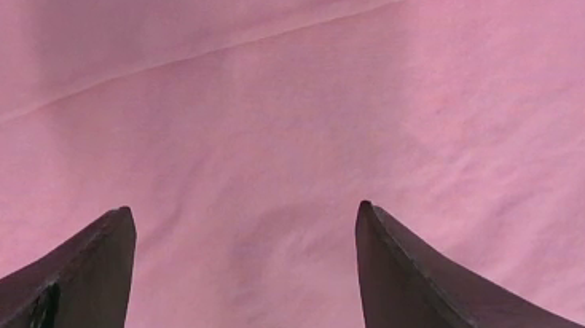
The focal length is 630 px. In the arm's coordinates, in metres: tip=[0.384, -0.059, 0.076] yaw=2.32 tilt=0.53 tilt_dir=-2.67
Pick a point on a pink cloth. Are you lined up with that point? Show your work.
Pink cloth: pixel (255, 0)
Going straight down, the gripper lands at: (213, 132)
Gap right in the picture ≈ 0.015 m
Gap up in the picture ≈ 0.044 m
Picture right, in the arm's axes = (cos(yaw), sin(yaw)) = (cos(2.32), sin(2.32)) = (-0.681, 0.732)
Picture up, in the arm's axes = (-sin(yaw), cos(yaw)) = (-0.732, -0.681)
Move = gap right × picture right + gap up × picture up = 0.015 × (-0.681, 0.732) + 0.044 × (-0.732, -0.681) = (-0.042, -0.019) m
Goal = tip + move = (0.384, -0.059) + (-0.042, -0.019) = (0.342, -0.078) m
Length of the move = √((-0.042)² + (-0.019)²) = 0.046 m
Lined up (within 0.02 m)? 0.046 ≥ 0.02, so no
